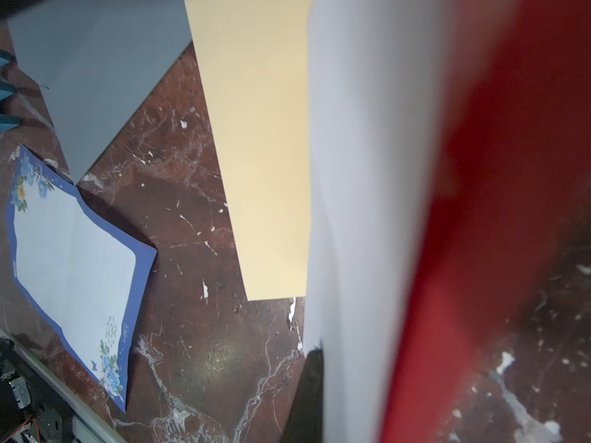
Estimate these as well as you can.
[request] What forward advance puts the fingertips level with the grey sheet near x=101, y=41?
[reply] 18.8 cm
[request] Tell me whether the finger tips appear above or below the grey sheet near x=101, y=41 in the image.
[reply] below
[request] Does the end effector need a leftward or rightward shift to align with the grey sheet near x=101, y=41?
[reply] left
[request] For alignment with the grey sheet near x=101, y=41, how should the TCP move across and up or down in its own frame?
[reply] left 18.5 cm and up 11.1 cm
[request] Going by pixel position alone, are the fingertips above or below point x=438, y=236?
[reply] below
